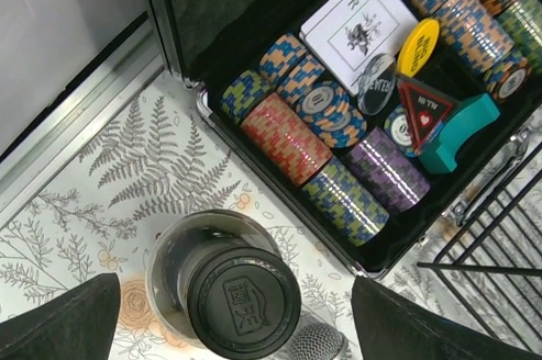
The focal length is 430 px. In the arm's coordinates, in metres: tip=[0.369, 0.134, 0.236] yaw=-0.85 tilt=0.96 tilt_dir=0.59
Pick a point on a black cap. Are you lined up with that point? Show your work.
Black cap: pixel (244, 301)
Where the gripper would land, going straight down: (235, 286)
Error right in the image ≈ -0.003 m
Error up in the image ≈ -0.002 m
Image right, in the arm's axes = (cos(yaw), sin(yaw)) = (cos(-0.85), sin(-0.85)) = (0.660, -0.751)
Image up, in the arm's axes = (-sin(yaw), cos(yaw)) = (0.751, 0.660)
Move = error right * image right + error up * image up = -0.003 * (0.660, -0.751) + (-0.002) * (0.751, 0.660) = (-0.003, 0.001) m
New position = tip + move = (0.369, 0.134) + (-0.003, 0.001) = (0.366, 0.135) m
Length of the move = sqrt((-0.003)^2 + 0.001^2) = 0.003 m
Lined up (within 0.02 m)? 0.003 < 0.02, so yes
